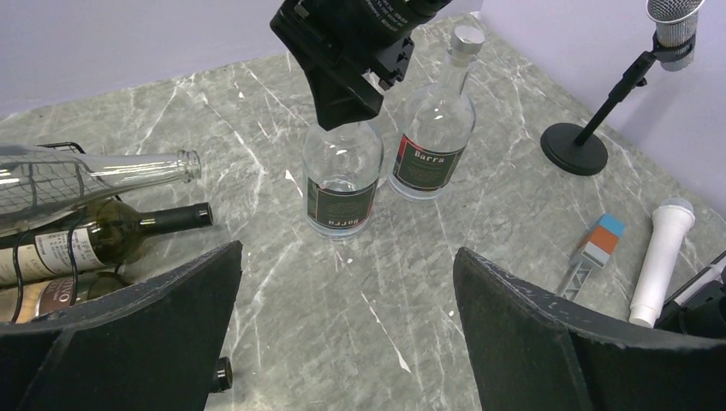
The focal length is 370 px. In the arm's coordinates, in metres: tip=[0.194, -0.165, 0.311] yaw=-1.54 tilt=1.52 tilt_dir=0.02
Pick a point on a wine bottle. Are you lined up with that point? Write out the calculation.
Wine bottle: at (54, 180)
Going straight down, the gripper lands at: (316, 391)
Gap right in the image ≈ -0.256 m
Gap up in the image ≈ 0.141 m
Image right, in the arm's axes = (cos(yaw), sin(yaw)) = (cos(-1.54), sin(-1.54)) = (0.031, -1.000)
Image up, in the arm's axes = (-sin(yaw), cos(yaw)) = (1.000, 0.031)
Move = gap right · image right + gap up · image up = -0.256 · (0.031, -1.000) + 0.141 · (1.000, 0.031) = (0.133, 0.260) m
Target = tip + move = (0.194, -0.165) + (0.133, 0.260) = (0.327, 0.095) m
Length of the move = √(0.133² + 0.260²) = 0.292 m
Lined up (within 0.02 m)? 0.292 ≥ 0.02, so no
